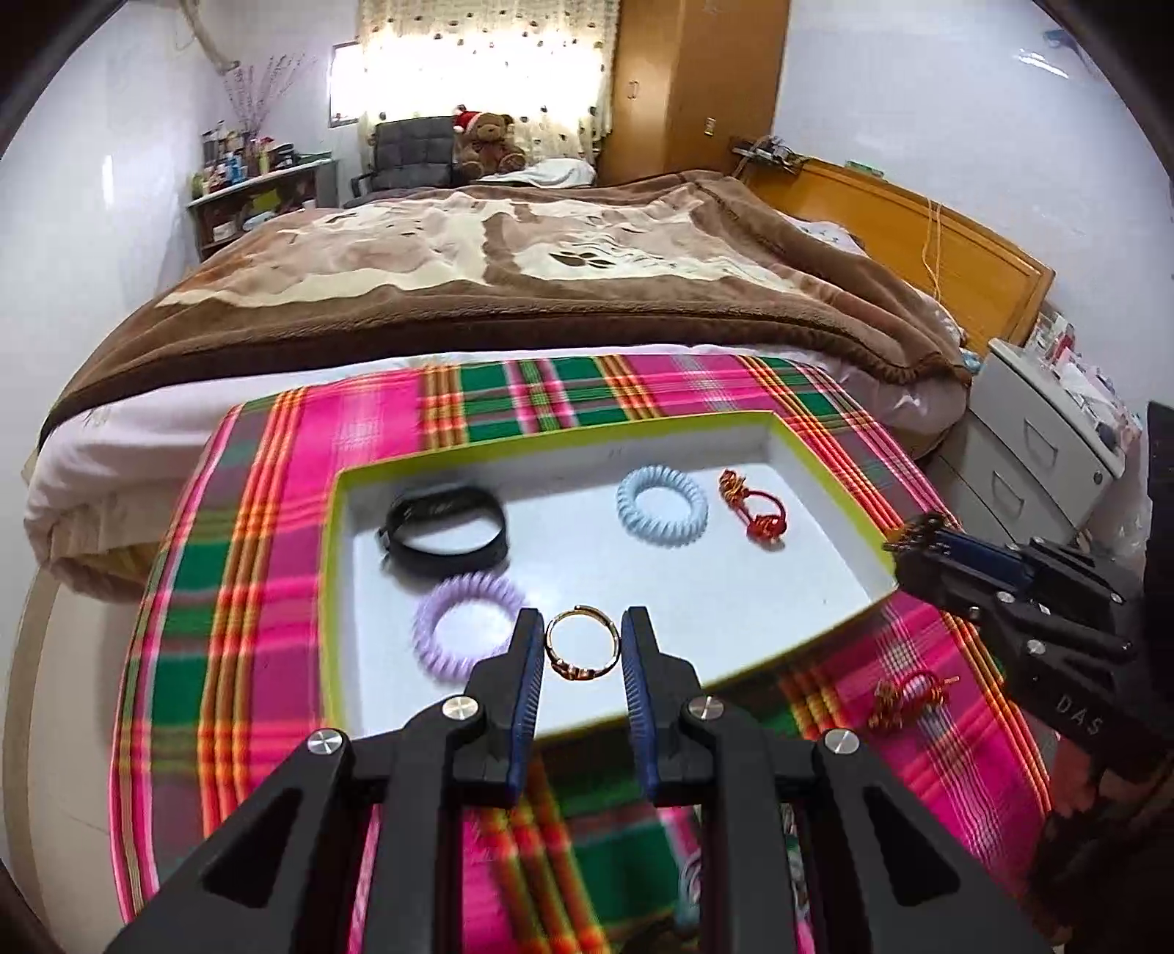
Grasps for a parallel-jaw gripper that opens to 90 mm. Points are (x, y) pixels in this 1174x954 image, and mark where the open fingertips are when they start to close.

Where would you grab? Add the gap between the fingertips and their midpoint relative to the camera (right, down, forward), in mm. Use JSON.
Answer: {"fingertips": [[714, 523], [784, 495]], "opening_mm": 61, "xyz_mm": [103, 2, 257]}

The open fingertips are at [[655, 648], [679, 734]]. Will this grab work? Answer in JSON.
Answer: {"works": false, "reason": "off_balance"}

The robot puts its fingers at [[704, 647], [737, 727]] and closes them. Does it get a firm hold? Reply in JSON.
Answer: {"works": false, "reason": "off_balance"}

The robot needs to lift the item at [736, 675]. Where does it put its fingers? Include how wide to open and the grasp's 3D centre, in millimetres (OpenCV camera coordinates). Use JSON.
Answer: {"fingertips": [[788, 633], [812, 675]], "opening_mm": 25, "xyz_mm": [105, 71, 188]}

